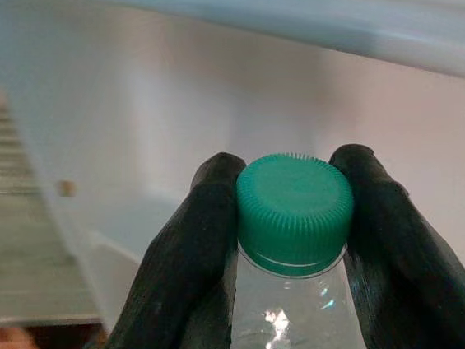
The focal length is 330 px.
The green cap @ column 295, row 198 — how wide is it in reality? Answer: It's about 2.5 cm across.
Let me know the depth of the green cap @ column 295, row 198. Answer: Depth: 7.7 cm.
